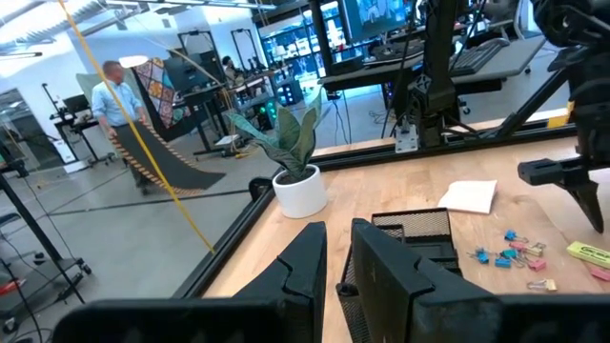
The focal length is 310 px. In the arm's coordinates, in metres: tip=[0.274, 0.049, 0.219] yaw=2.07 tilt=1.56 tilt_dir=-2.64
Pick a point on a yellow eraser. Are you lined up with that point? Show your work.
Yellow eraser: pixel (583, 252)
Going straight down, the gripper lands: below the image
Gap right in the image ≈ 0.254 m
Gap up in the image ≈ 0.198 m
Image right, in the arm's axes = (cos(yaw), sin(yaw)) = (cos(2.07), sin(2.07)) = (-0.479, 0.878)
Image up, in the arm's axes = (-sin(yaw), cos(yaw)) = (-0.878, -0.479)
Move = gap right · image right + gap up · image up = 0.254 · (-0.479, 0.878) + 0.198 · (-0.878, -0.479) = (-0.296, 0.128) m
Goal = tip + move = (0.274, 0.049) + (-0.296, 0.128) = (-0.022, 0.177) m
Length of the move = √((-0.296)² + 0.128²) = 0.322 m
Lined up (within 0.02 m)? 0.322 ≥ 0.02, so no
